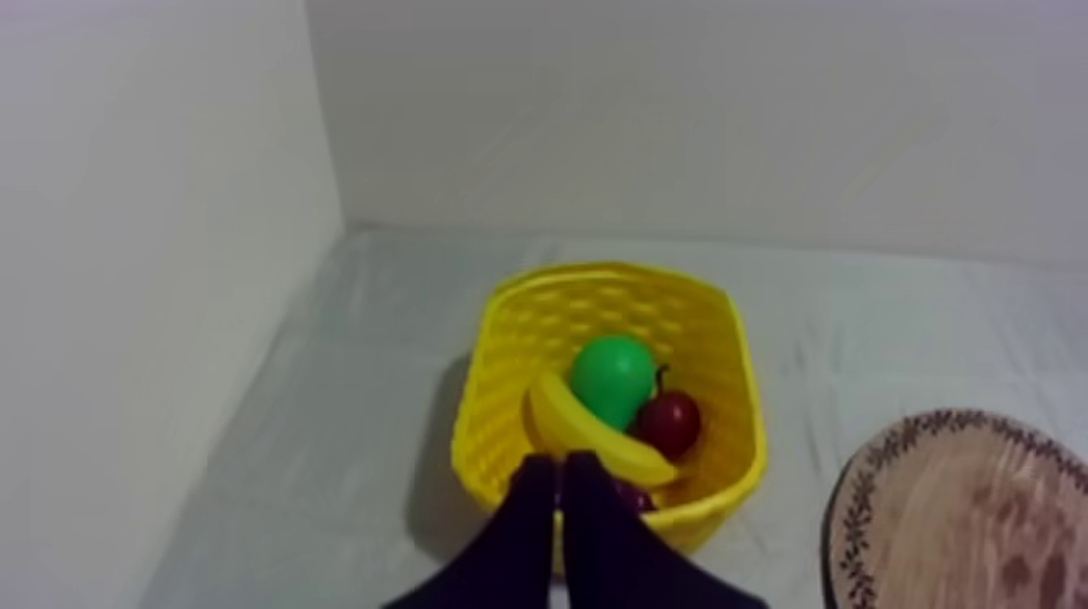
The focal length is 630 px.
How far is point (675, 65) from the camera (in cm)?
60.4
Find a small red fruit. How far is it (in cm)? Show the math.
Location: (667, 423)
Endpoints: (647, 403), (700, 429)
Span in the image = √((700 − 647)² + (429 − 403)²) = 59 px
Real span ≈ 4.5 cm
Distance from the camera = focal length × real span / span in the image = 630 × 4.5 / 59 = 48.1 cm
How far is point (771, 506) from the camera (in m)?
0.436
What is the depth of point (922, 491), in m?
0.417
